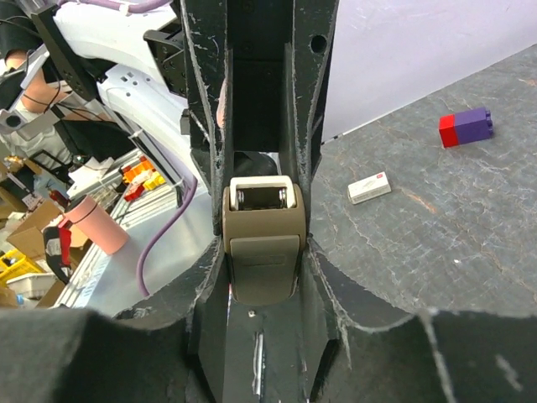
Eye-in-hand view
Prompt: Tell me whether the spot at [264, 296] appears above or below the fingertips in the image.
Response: The spot at [264, 296] appears below the fingertips in the image.

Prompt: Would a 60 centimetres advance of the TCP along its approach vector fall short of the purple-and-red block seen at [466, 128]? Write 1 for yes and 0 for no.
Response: 0

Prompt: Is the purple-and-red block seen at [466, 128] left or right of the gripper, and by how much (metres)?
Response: 0.261 metres right, roughly.

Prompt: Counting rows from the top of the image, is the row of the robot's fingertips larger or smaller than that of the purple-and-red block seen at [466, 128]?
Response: The row number is larger for the robot's fingertips.

